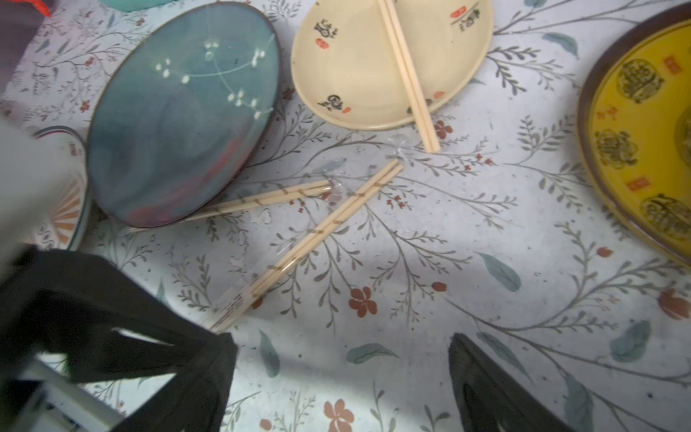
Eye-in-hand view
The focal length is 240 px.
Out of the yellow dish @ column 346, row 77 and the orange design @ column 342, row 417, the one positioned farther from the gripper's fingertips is the yellow dish.
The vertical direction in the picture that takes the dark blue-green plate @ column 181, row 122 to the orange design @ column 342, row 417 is down.
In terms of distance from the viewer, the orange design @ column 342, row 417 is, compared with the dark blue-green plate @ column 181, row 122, closer.
